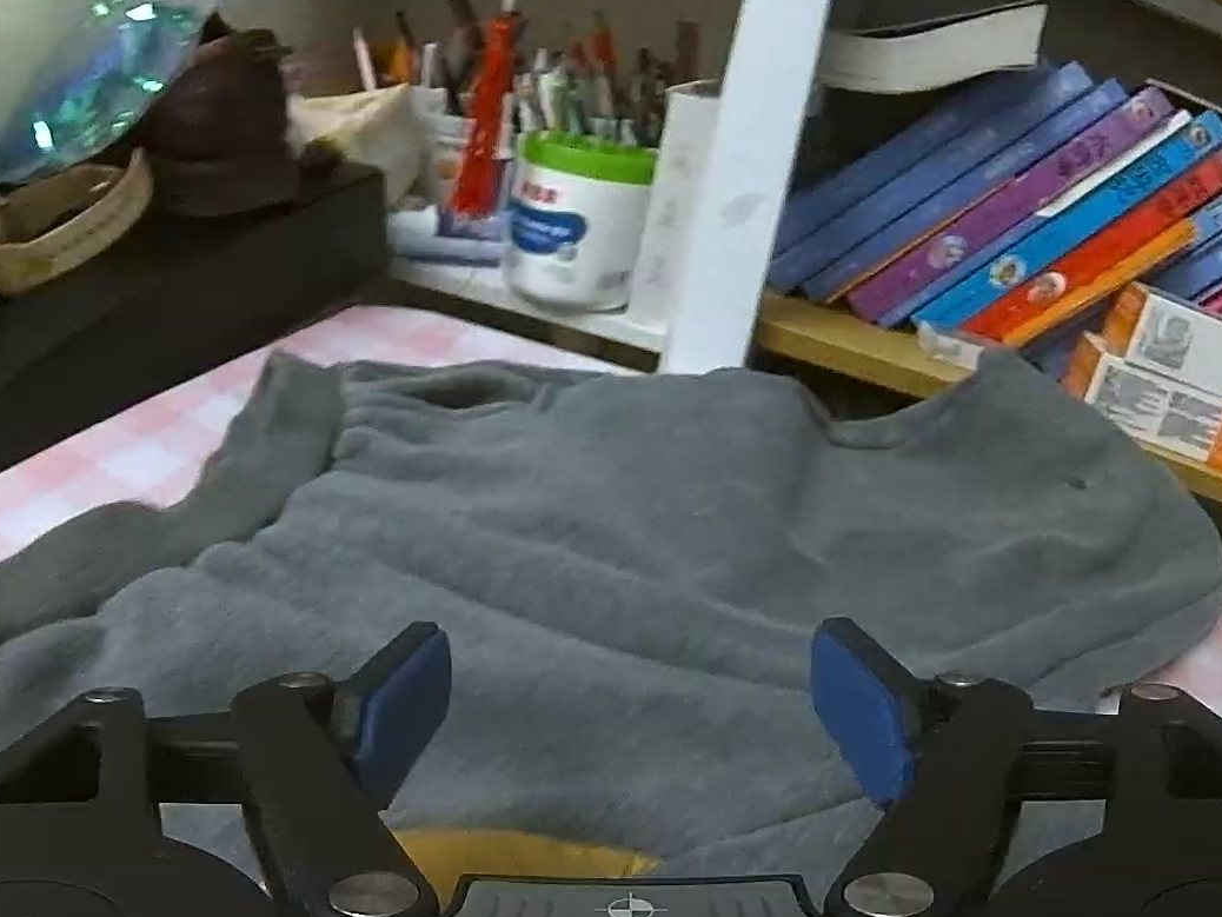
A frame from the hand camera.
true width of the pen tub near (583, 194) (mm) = 82
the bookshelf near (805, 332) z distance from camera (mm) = 460
